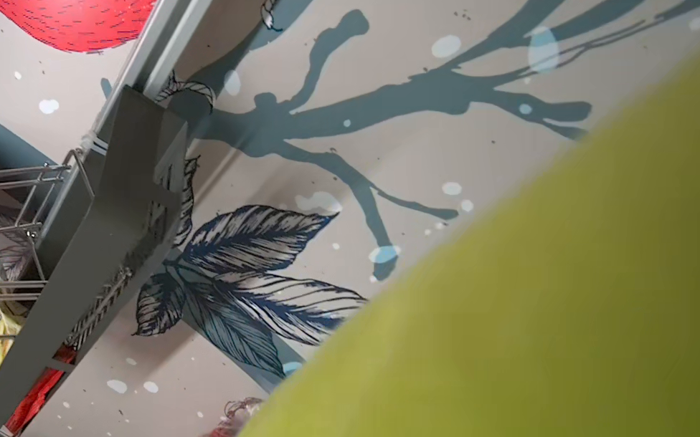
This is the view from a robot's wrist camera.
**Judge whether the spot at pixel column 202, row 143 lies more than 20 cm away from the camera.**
Yes.

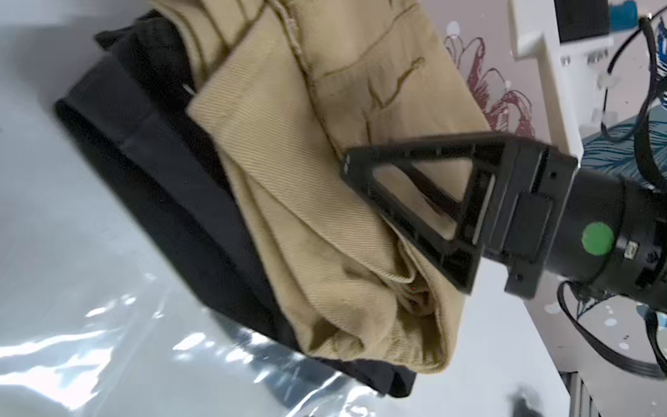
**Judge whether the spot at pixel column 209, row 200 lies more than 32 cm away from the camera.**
No.

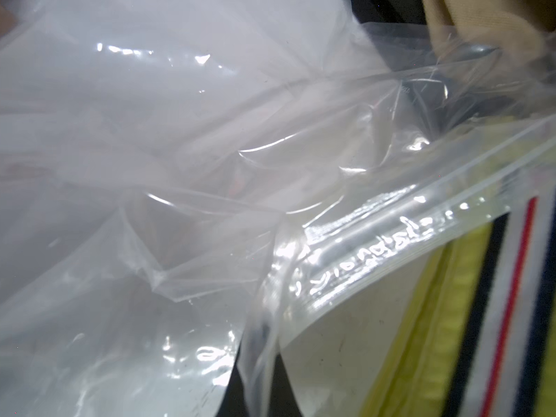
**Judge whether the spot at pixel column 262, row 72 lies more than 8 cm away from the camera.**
Yes.

